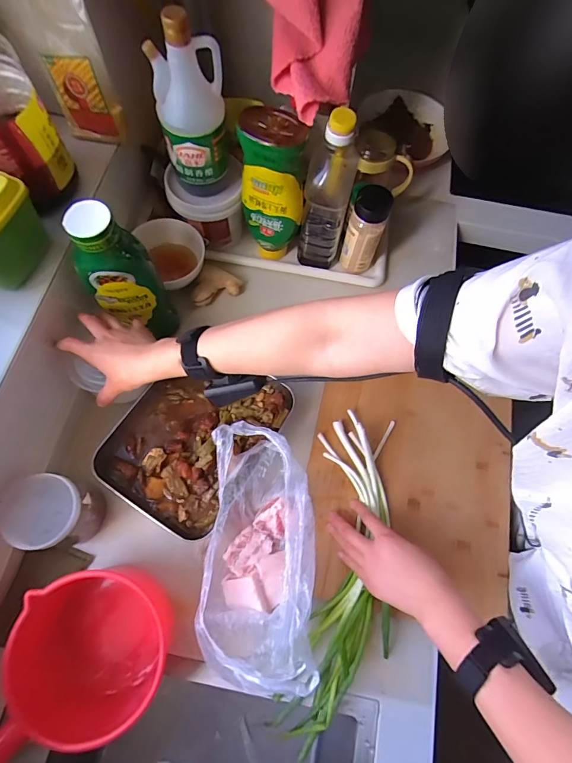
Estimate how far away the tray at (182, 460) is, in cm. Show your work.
Edges: (274, 382), (170, 533)
Real span ≈ 26.9 cm
Apparent span = √((274 - 170)² + (533 - 382)²) = 183 px
Focal length ≈ 390 px
Depth = focal length × real span / apparent span = 390 × 26.9 / 183 = 57.3 cm
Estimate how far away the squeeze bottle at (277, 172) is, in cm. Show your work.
Edges: (272, 107), (272, 259)
Real span ≈ 24.0 cm
Apparent span = 259 - 107 = 152 px
Depth = focal length × real span / apparent span = 390 × 24.0 / 152 = 61.6 cm
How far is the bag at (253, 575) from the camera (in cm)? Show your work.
Edges: (250, 424), (258, 695)
Real span ≈ 33.7 cm
Apparent span = √((258 - 250)² + (695 - 424)²) = 271 px
Depth = focal length × real span / apparent span = 390 × 33.7 / 271 = 48.5 cm
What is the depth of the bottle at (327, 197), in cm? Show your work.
Edges: (347, 107), (309, 266)
Real span ≈ 25.7 cm
Apparent span = √((347 - 309)² + (266 - 107)²) = 163 px
Depth = focal length × real span / apparent span = 390 × 25.7 / 163 = 61.5 cm
